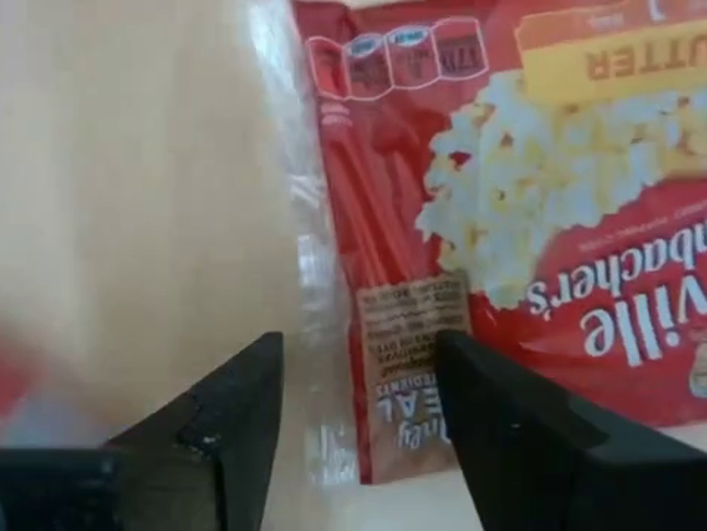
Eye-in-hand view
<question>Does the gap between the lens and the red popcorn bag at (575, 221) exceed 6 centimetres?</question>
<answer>yes</answer>
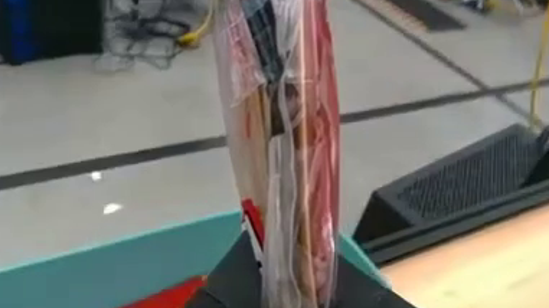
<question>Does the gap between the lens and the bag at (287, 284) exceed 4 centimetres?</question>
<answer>yes</answer>
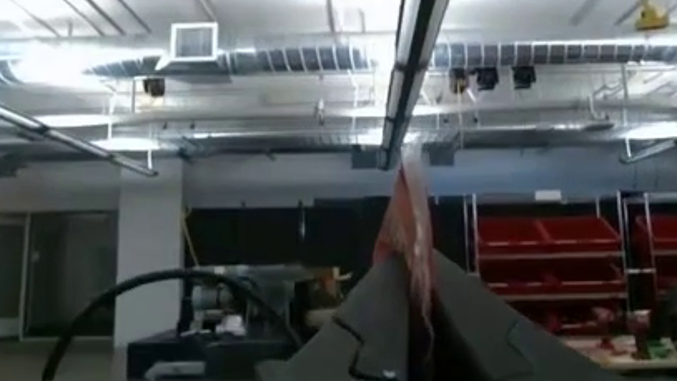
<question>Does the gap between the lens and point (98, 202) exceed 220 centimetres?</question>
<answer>yes</answer>
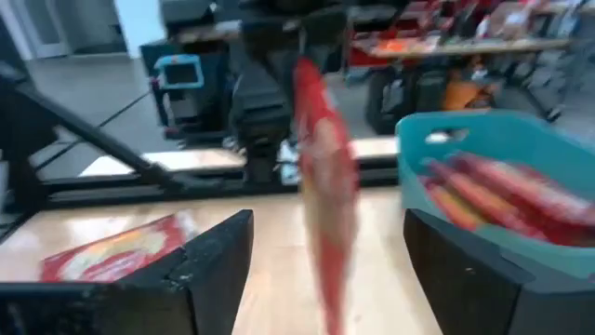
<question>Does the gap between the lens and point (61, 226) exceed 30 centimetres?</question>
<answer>yes</answer>
